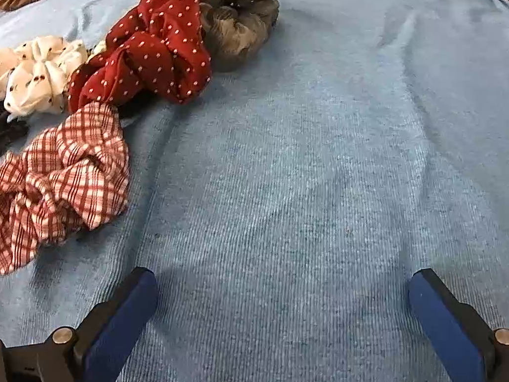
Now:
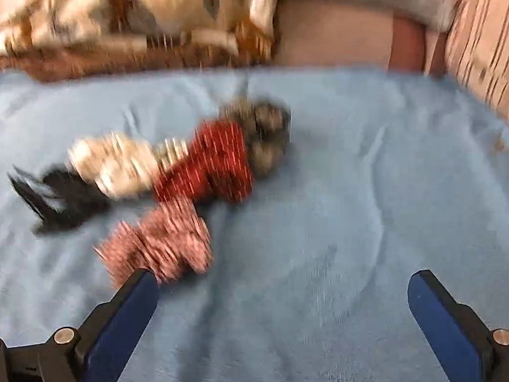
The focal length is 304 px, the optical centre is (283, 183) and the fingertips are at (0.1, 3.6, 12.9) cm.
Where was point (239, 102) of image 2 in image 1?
out of view
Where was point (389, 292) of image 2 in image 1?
[434, 258]
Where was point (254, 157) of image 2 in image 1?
[220, 36]
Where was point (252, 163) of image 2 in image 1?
[216, 43]
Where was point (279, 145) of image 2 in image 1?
[262, 22]
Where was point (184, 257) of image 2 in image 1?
[70, 201]
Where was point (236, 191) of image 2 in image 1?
[182, 83]
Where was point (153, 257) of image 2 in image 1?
[28, 204]
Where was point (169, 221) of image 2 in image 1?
[61, 143]
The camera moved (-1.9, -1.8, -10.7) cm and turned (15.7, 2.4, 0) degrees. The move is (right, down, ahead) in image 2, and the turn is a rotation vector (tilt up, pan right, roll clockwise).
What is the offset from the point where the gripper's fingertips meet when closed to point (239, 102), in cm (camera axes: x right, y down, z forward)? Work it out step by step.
Same point in image 1: out of view, so can't triangulate
Depth ≈ 33.3 cm
Right of the camera ≈ -4.9 cm
Down from the camera ≈ -9.1 cm
From the fingertips = (right, down, depth) - fingertips = (-4.9, -9.1, 33.3) - (0.1, 3.6, 12.9) = (-5.0, -12.7, 20.4) cm
Between the fingers? no
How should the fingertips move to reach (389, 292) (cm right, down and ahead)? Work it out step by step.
Same point in image 1: (434, 258)
Lens distortion: large, but it mostly cancels out here
Corrected for the turn = (434, 258) rotated by (-15.7, -2.4, 0) degrees = (435, 353)
Disparity in y = 353 - 292 = 61 px
Pixels from centre = 353 - 183 = 170 px
Depth = (focal length * move down - pixels from centre * move ahead) / disparity = (304 * (-1.8) - 170 * (-10.7)) / 61 = (-547.2 - (-1819)) / 61 = 1271.8 / 61 = 20.8 cm
Right of the camera ≈ 8.0 cm
Down from the camera ≈ 8.2 cm
From the fingertips = (right, down, depth) - fingertips = (8.0, 8.2, 20.8) - (0.1, 3.6, 12.9) = (7.9, 4.6, 7.9) cm
Between the fingers? no
